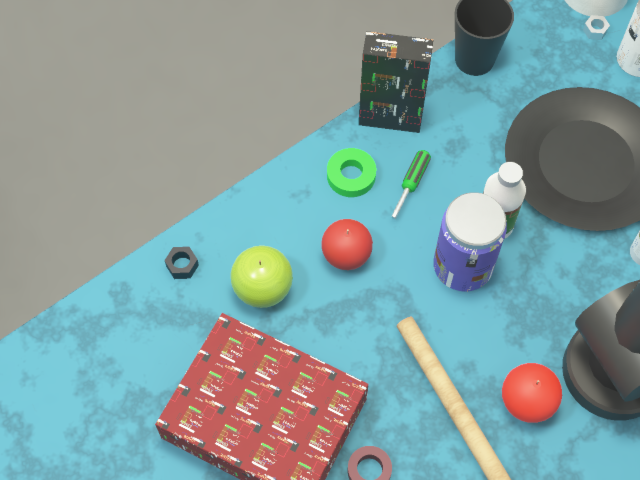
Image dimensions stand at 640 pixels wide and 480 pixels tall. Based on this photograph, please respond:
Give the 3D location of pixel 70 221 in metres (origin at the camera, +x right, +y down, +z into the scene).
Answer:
(-0.574, -0.043, 2.513)

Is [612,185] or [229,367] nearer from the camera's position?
[229,367]

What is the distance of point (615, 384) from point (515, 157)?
0.386 meters

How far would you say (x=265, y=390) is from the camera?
134.0 cm

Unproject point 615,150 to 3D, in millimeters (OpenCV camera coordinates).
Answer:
(422, -128, 1560)

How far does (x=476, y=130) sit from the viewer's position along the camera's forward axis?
5.183 feet

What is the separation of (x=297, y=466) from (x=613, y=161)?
637 millimetres

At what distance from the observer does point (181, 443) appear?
4.398ft

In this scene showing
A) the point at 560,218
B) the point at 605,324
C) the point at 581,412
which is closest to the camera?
the point at 605,324

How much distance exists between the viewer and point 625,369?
127.2 centimetres

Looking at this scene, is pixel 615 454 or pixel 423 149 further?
pixel 423 149

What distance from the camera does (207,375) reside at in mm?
1349

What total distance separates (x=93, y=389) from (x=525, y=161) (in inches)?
26.40

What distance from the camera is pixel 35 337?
56.57 inches

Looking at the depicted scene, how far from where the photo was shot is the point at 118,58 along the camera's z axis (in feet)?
8.911

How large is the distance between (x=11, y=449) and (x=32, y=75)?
151.7cm

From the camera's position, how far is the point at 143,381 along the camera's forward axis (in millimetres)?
1410
